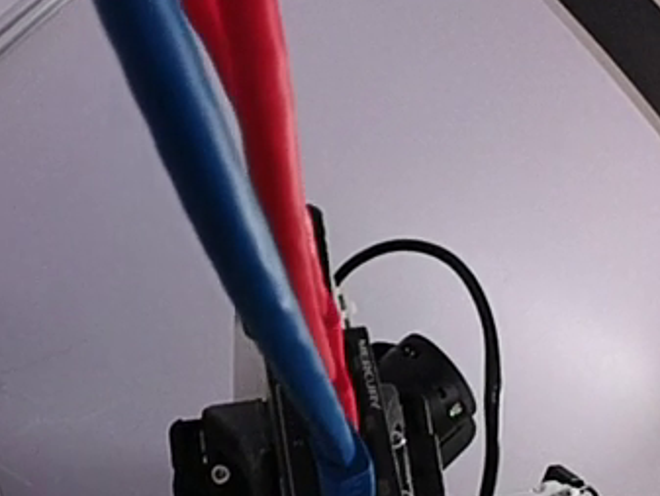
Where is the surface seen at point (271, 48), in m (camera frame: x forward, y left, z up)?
(0.064, 0.006, 0.020)

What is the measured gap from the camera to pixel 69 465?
25.67 inches

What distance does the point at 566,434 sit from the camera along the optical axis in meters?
0.76

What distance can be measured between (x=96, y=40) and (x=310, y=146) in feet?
0.91

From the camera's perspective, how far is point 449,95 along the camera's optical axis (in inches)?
31.00

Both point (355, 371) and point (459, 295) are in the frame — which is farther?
point (459, 295)

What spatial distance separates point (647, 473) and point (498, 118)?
496 millimetres

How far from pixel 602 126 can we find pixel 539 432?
0.40 meters

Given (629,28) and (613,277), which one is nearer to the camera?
(613,277)

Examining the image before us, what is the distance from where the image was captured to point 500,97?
31.50 inches

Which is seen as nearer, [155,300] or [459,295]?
[155,300]

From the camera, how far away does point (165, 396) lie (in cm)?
68.1

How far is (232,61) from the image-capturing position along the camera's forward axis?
0.06 metres

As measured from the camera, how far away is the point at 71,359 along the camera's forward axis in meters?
0.67

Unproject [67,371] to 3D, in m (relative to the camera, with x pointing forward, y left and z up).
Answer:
(0.665, 0.279, -0.131)

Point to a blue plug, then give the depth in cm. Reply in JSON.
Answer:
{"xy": [347, 489], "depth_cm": 11.0}

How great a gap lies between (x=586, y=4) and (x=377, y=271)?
7.071 ft

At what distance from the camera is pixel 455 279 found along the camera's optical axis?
0.76 meters
